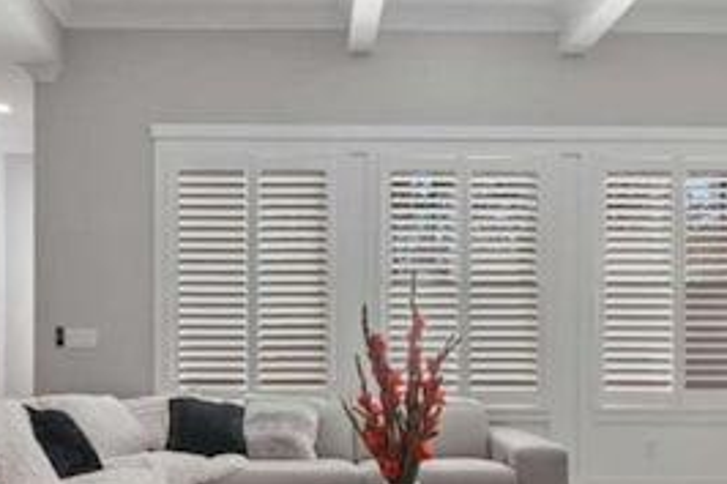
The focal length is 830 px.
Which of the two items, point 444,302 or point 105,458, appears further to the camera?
point 444,302

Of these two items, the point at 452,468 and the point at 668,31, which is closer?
the point at 452,468

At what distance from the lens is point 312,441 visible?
4.57 meters

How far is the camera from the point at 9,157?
304 inches

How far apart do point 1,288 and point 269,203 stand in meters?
3.47

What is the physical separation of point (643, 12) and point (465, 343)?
2391 mm

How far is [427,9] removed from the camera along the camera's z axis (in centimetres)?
563

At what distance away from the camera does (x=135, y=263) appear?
17.5 feet

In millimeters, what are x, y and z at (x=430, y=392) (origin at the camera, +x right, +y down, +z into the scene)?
(200, 467, 2523)

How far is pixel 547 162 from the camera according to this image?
5626 millimetres

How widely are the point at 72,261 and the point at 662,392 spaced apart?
3.92m

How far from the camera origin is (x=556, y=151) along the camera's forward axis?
564 cm

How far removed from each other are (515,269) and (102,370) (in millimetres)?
2757

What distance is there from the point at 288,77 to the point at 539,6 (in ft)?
5.45

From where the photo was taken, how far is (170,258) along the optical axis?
17.5 feet

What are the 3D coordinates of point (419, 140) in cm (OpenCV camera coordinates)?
(35, -62, 557)

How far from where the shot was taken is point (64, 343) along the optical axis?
17.2 feet

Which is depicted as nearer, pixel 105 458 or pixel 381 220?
pixel 105 458

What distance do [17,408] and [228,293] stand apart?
216 centimetres

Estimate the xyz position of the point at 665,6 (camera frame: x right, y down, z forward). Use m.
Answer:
(1.89, -1.44, 5.68)

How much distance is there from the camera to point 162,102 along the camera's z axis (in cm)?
550
